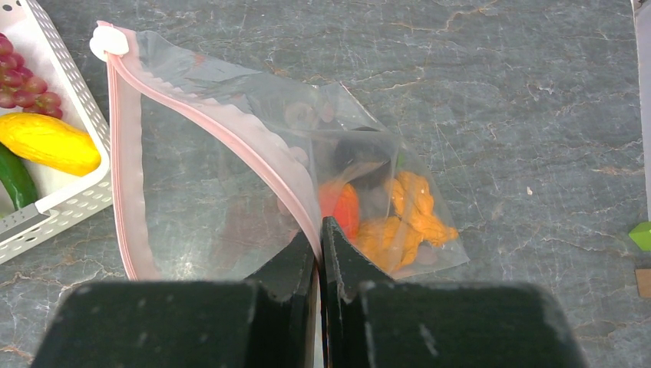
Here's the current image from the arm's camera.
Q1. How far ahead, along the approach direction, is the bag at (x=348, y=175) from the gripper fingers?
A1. 0.151 metres.

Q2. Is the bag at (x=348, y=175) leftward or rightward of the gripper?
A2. Right.

